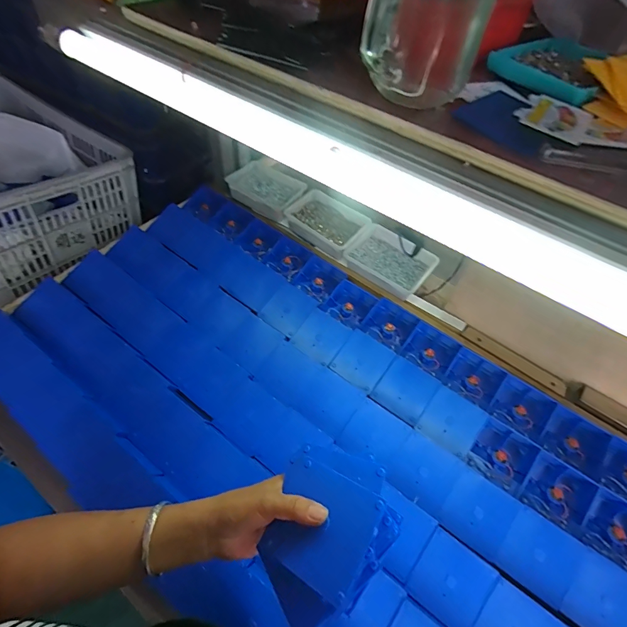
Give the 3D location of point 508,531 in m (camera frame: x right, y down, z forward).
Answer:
(0.277, 0.309, 0.535)

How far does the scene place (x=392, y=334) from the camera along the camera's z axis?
2.443ft

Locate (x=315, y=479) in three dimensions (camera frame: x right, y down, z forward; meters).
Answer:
(0.002, 0.157, 0.356)

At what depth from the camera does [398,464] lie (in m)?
0.595

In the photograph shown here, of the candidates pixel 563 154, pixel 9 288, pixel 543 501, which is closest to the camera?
pixel 563 154

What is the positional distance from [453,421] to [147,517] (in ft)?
1.587

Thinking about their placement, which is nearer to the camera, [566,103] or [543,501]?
[566,103]

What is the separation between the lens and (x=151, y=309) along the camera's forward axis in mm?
752

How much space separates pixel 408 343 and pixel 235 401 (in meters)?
0.343

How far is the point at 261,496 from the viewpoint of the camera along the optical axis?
344 millimetres

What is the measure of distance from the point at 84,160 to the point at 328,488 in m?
1.088

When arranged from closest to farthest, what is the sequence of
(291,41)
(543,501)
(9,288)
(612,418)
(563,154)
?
(563,154), (291,41), (543,501), (612,418), (9,288)

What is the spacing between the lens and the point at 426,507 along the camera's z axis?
566 mm

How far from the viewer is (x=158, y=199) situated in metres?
1.004

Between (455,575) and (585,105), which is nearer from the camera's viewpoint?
(585,105)

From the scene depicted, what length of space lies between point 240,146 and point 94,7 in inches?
19.55

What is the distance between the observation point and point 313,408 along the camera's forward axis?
0.632 meters

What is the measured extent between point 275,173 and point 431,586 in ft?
2.916

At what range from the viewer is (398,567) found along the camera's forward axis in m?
0.506

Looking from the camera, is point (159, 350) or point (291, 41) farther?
point (159, 350)

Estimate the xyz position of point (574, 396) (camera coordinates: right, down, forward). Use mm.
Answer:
(469, 149, 678)

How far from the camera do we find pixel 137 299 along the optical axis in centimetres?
76.2

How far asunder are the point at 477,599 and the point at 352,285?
54.7cm
